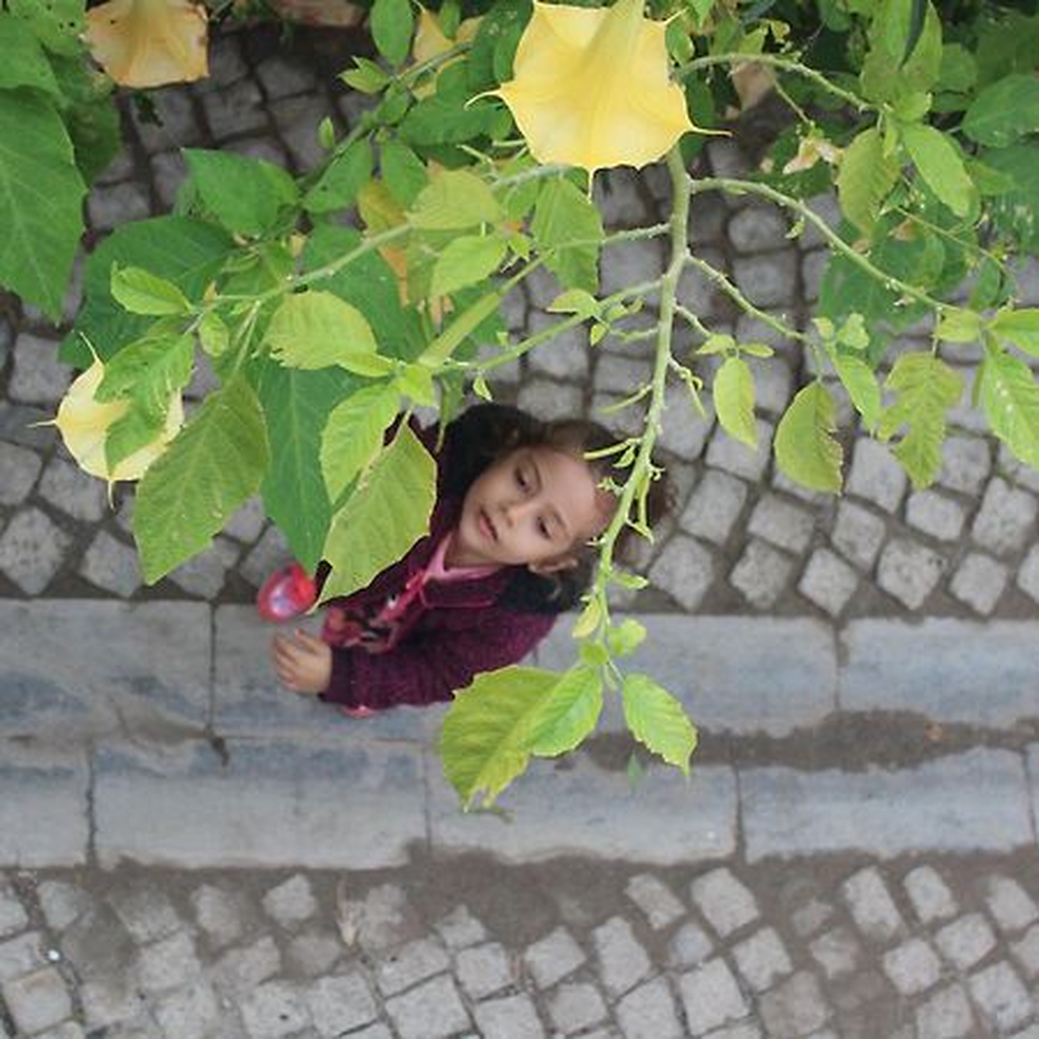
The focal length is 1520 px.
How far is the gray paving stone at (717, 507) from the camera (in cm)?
308.8
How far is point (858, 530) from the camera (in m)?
3.150
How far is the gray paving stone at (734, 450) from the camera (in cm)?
308.0
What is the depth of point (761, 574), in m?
3.107
